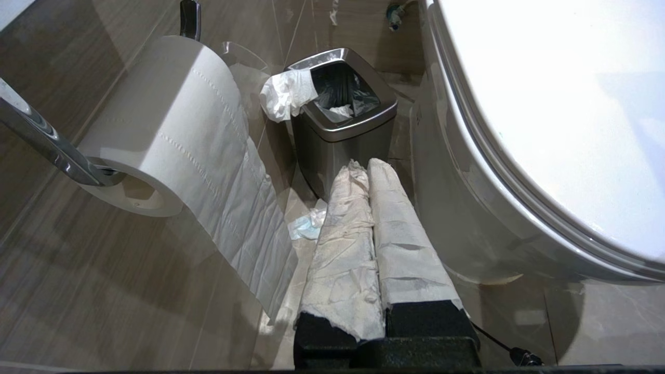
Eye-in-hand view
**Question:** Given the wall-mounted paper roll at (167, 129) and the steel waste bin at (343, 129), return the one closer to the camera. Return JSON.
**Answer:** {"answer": "wall-mounted paper roll"}

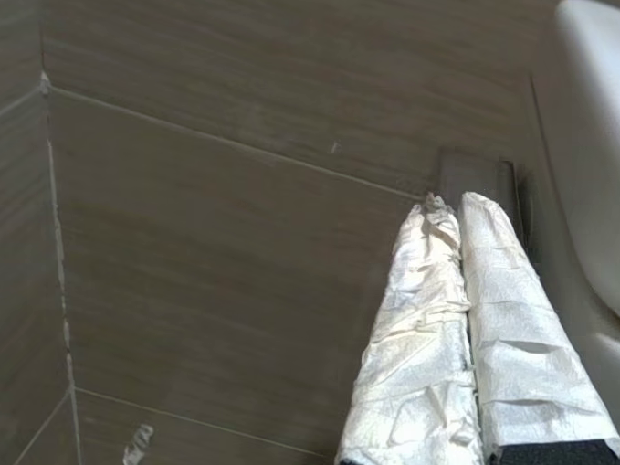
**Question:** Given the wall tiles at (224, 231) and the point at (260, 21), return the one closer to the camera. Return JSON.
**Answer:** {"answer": "point at (260, 21)"}

